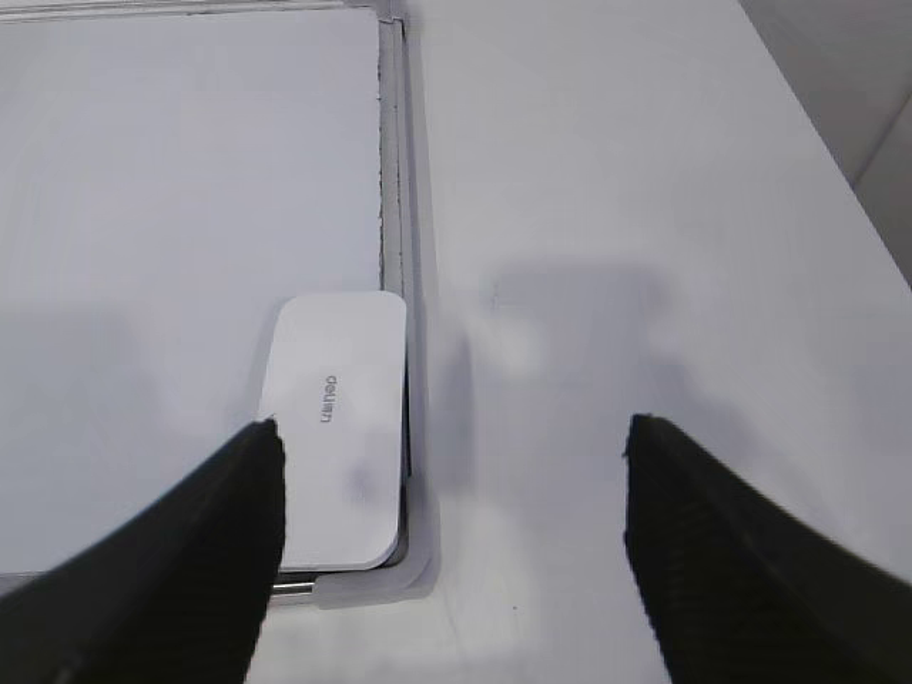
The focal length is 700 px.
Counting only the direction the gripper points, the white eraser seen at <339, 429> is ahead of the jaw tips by 14 cm.
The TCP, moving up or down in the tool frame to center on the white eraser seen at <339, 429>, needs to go 9 cm down.
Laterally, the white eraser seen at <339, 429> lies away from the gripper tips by 4 cm to the left.
